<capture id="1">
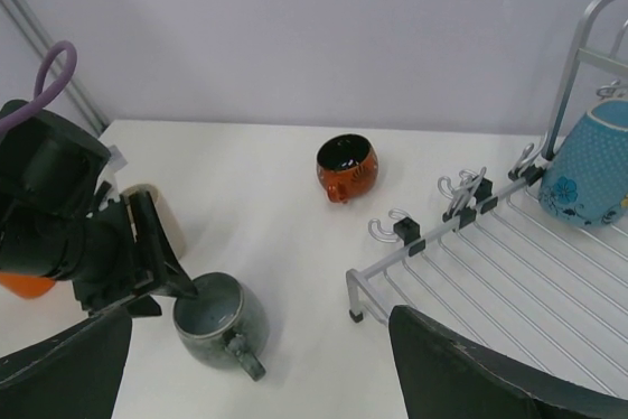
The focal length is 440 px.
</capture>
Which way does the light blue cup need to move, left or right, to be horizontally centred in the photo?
Left

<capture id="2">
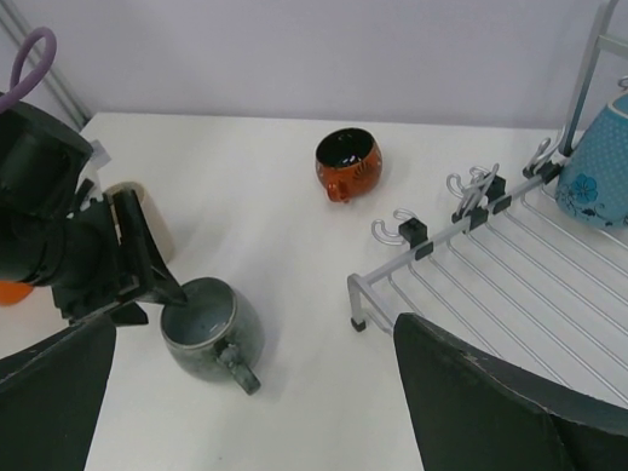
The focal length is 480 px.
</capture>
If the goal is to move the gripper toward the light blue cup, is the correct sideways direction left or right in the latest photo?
Right

